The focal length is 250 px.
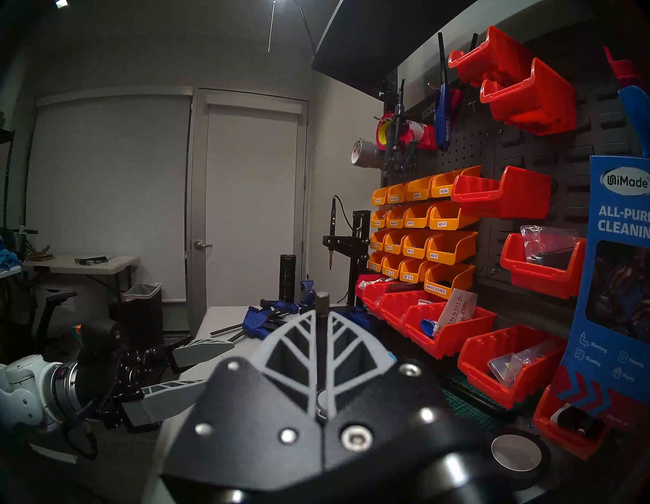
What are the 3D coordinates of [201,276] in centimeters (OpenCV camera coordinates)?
(-112.4, 24.3, 226.5)

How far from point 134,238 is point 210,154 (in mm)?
1043

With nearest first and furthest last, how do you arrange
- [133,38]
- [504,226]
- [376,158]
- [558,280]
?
[558,280]
[504,226]
[376,158]
[133,38]

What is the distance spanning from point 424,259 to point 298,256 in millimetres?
1921

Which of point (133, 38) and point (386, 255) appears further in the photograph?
point (133, 38)

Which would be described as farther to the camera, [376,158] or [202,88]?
[202,88]

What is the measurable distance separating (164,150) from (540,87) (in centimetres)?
260.1

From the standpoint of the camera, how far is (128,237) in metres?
2.069

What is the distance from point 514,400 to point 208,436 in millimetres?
400

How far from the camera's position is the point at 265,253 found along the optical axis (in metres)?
2.422

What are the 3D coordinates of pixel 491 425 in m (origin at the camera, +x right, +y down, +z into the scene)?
(0.288, 0.296, 0.348)

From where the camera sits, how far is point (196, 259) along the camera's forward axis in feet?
7.324

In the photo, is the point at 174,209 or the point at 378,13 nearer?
the point at 378,13

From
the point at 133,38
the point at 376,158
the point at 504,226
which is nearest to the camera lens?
the point at 504,226

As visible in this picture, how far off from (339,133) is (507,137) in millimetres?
1365

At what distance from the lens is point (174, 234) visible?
2185mm

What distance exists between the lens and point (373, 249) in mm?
867

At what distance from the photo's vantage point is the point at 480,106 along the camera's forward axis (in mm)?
514

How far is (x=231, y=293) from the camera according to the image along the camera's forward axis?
236.8cm

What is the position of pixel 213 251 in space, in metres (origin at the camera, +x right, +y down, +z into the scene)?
(-1.006, 0.009, 2.278)

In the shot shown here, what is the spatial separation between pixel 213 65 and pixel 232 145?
789mm

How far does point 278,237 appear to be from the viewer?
8.011 feet

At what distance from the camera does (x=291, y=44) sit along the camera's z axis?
2220 mm
